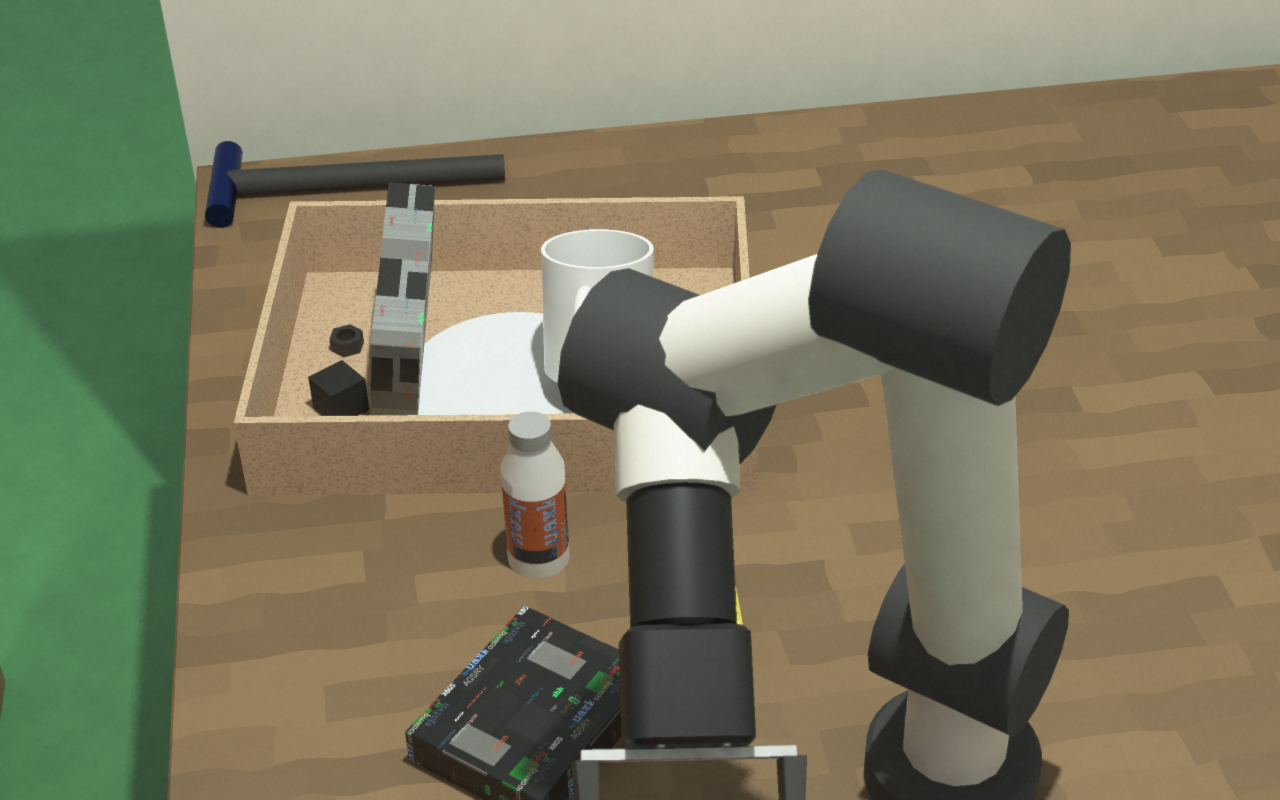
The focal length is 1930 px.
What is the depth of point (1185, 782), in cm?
128.5
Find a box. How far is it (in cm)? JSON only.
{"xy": [402, 300], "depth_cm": 151.5}
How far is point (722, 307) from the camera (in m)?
0.995
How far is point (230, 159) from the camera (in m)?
1.846
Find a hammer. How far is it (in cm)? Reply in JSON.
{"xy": [333, 177], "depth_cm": 182.9}
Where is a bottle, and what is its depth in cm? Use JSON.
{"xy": [534, 498], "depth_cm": 139.0}
